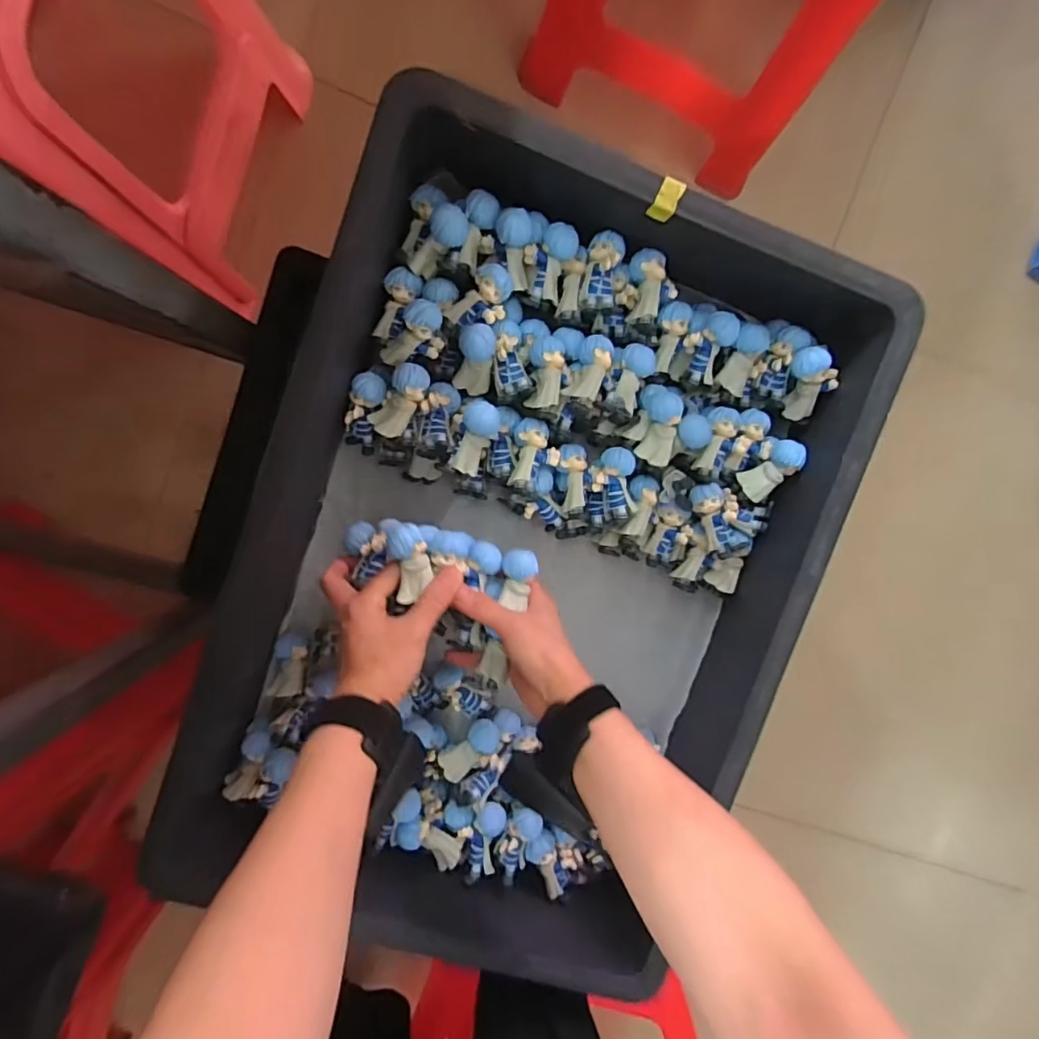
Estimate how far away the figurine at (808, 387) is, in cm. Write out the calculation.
Opposite edges: (816, 344), (801, 421)
True size ≈ 6.3 cm
Size in the image = √((816 - 801)² + (421 - 344)²) = 78 px
Focal length ≈ 570 px
Depth = focal length × true size / size in the image = 570 × 6.3 / 78 = 46.0 cm
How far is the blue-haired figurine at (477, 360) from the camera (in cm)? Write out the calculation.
Opposite edges: (479, 323), (470, 396)
True size ≈ 5.7 cm
Size in the image = √((479 - 470)² + (396 - 323)²) = 74 px
Depth = focal length × true size / size in the image = 570 × 5.7 / 74 = 43.9 cm
